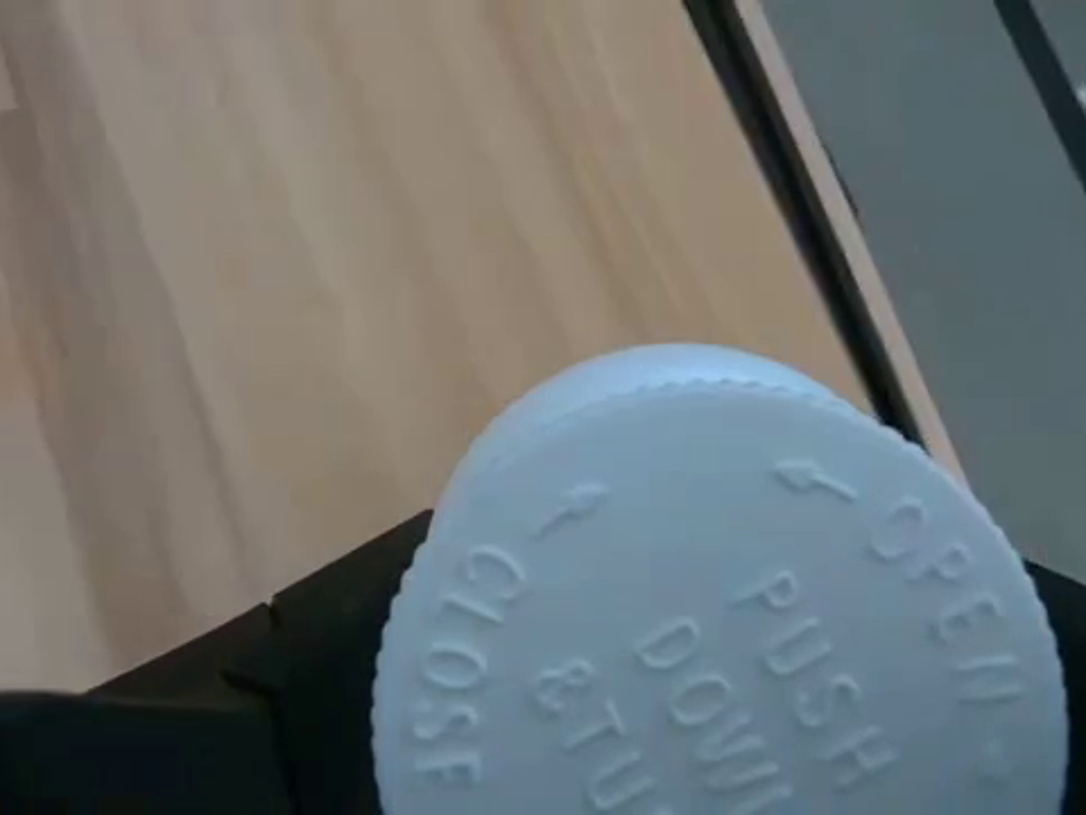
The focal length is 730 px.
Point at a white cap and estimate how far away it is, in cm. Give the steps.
Location: (716, 625)
Edges: (406, 580), (1028, 580)
Apparent size = 1028 - 406 = 622 px
Real size ≈ 5.3 cm
Depth = focal length · real size / apparent size = 730 · 5.3 / 622 = 6.2 cm
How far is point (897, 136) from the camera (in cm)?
123.7
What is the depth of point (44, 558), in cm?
24.6
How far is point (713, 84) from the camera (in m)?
0.252
